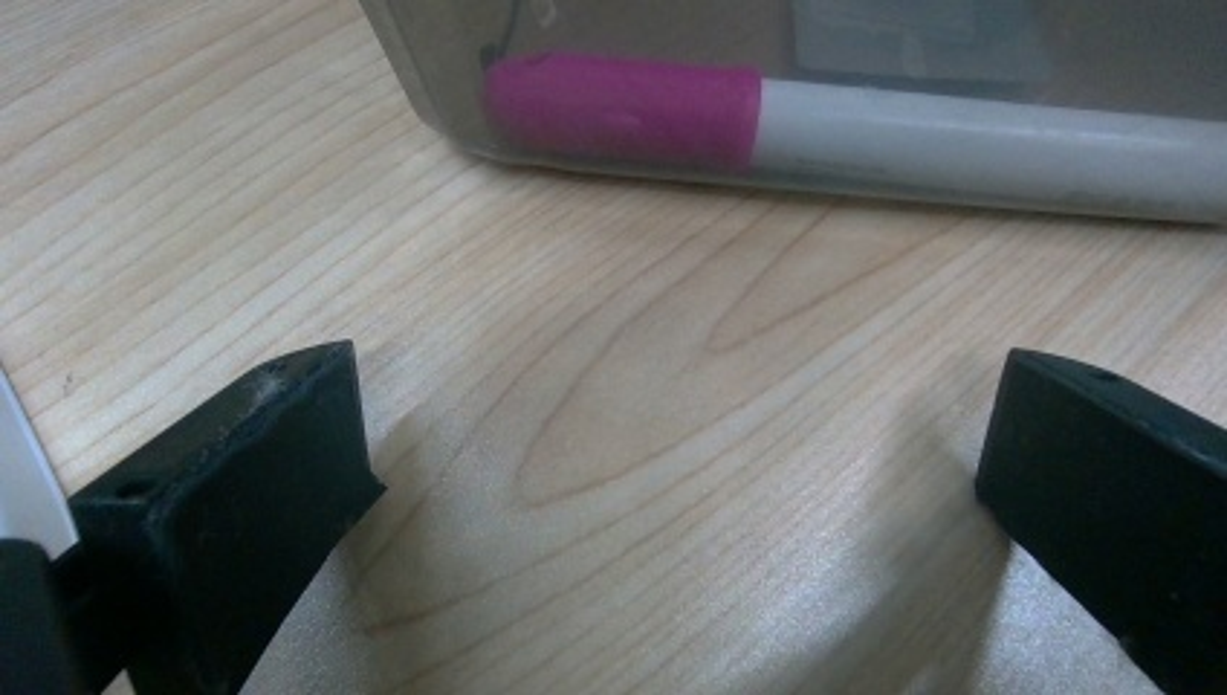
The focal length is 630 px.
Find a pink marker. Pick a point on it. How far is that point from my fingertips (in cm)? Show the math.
Where the fingertips would meet: at (667, 389), depth ~ 11.4 cm
Pink marker: at (586, 108), depth ~ 10.5 cm
Ahead = object depth - fingertip depth = 10.5 - 11.4 = -0.9 cm
Right of the fingertips ~ -1.4 cm
Down from the fingertips ~ -4.8 cm
Distance = sqrt(ahead**2 + right**2 + down**2) = sqrt((-0.9)**2 + (-1.4)**2 + (-4.8)**2) = 5.1 cm
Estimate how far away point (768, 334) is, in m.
0.109
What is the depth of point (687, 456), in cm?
10.1
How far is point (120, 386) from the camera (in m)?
0.104
